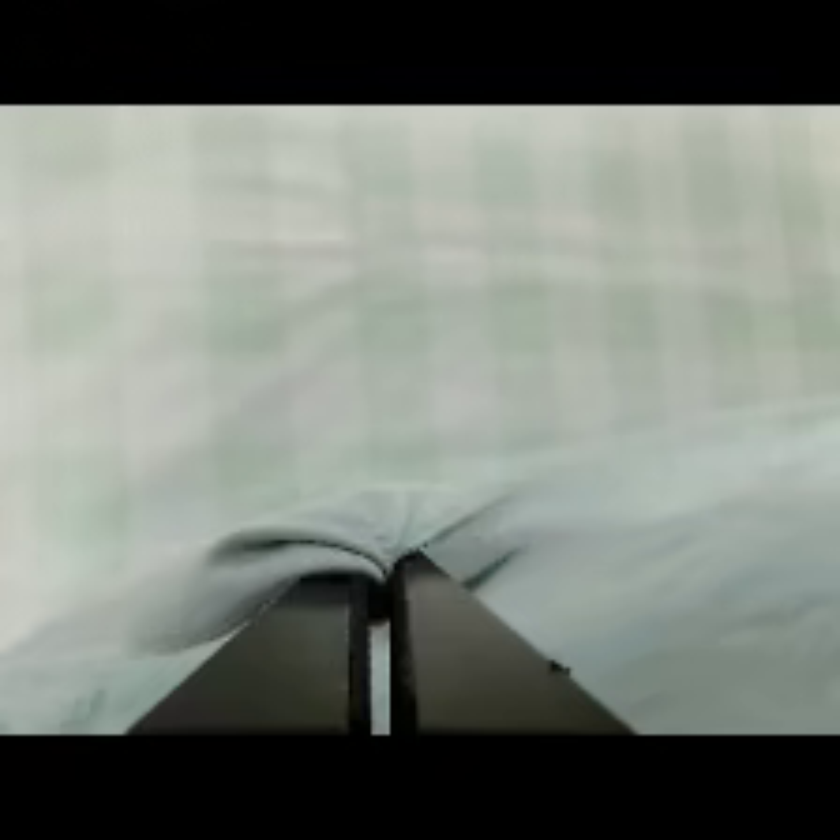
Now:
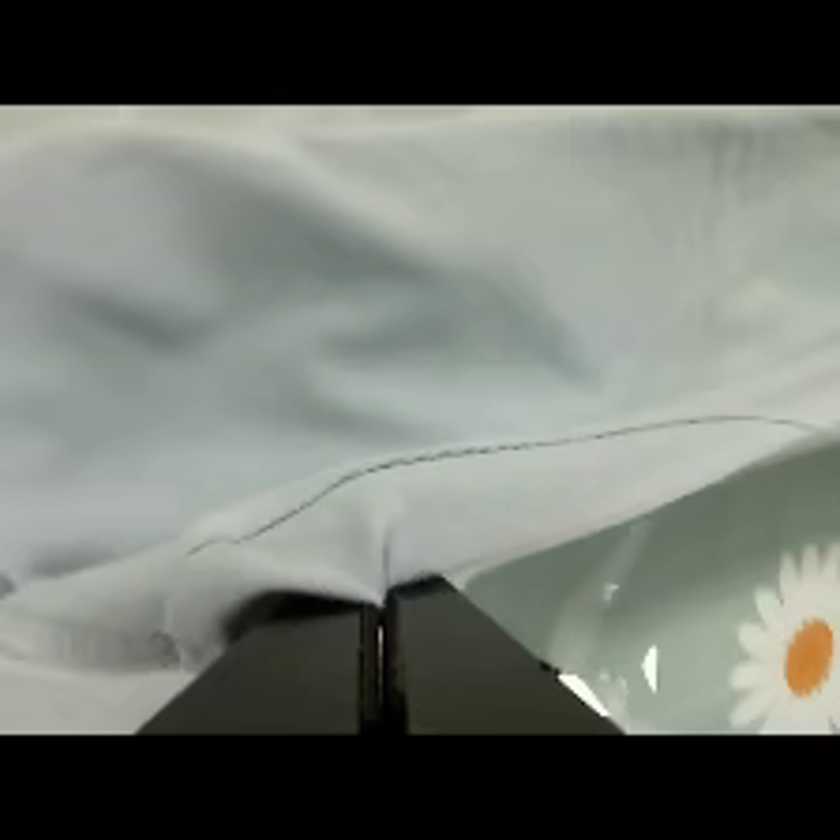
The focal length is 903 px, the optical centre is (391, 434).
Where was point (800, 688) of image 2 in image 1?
out of view
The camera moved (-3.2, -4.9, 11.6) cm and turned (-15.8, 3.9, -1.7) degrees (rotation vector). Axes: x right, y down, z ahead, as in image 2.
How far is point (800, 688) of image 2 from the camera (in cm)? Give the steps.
Match in image 1: out of view, so can't triangulate
Depth ~ 45.7 cm
